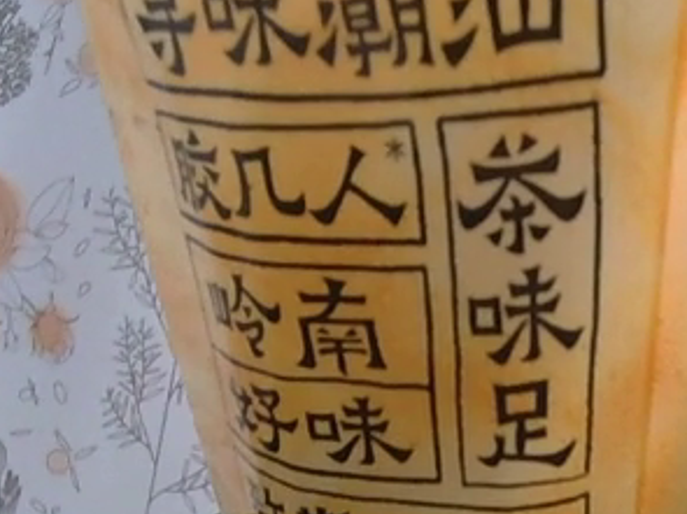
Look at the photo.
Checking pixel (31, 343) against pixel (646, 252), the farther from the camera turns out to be pixel (31, 343).
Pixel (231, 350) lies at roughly 7.4 cm from the camera.
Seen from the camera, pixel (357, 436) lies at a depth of 7.0 cm.
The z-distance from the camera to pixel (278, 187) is 6.6 cm.
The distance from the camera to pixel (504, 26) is 5.8 cm.
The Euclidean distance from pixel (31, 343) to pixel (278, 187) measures 31.9 cm.
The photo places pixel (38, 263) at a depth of 36.5 cm.
